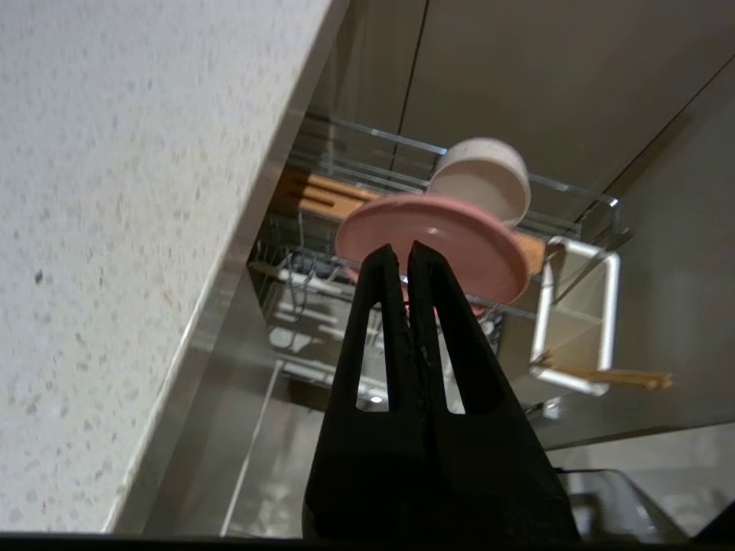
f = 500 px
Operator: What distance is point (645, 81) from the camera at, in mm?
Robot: approximately 535 mm
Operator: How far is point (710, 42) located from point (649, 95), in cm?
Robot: approximately 7.3 cm
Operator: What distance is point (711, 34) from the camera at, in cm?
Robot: approximately 47.6 cm
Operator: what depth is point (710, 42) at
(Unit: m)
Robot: approximately 0.483 m
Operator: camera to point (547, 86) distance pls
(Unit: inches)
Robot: approximately 22.6 in
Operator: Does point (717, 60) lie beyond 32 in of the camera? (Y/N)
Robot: N
